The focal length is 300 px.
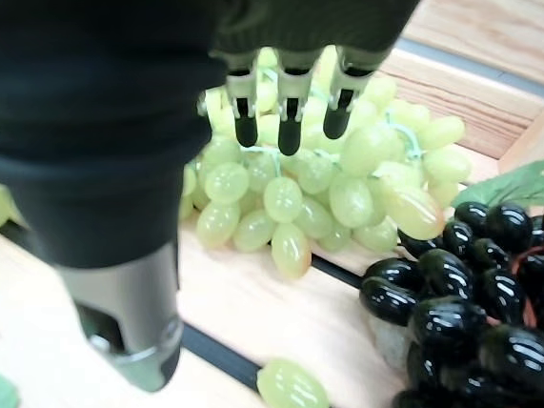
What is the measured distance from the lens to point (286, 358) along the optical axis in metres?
0.159

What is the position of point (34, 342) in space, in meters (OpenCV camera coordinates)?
(-0.125, 0.073, 0.148)

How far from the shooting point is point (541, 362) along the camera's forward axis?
0.094 m

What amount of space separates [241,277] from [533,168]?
0.198 meters

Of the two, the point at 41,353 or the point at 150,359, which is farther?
the point at 41,353

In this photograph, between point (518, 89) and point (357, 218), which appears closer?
point (357, 218)

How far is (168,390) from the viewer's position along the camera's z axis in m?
0.142

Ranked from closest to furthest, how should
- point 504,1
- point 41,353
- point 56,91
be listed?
point 56,91 → point 41,353 → point 504,1

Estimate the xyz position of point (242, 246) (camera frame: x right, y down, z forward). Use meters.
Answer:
(-0.019, 0.028, 0.192)

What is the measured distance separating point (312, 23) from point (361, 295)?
0.454ft

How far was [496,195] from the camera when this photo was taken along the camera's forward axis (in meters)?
0.203

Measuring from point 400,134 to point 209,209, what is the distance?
0.138m

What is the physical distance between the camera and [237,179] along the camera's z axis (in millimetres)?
178

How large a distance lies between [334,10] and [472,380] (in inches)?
5.19

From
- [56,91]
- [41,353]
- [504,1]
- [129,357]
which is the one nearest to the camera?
[56,91]

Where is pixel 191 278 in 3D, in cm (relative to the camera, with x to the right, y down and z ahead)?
(-5.0, 4.7, 18.2)

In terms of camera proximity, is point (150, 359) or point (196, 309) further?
point (196, 309)

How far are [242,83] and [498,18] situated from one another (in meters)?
0.256

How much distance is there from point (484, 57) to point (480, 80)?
0.019 meters

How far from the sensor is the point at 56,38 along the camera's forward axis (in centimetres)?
3.7

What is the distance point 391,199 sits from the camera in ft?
0.555

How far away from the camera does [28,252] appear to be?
180 mm

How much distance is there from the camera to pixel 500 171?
307 mm
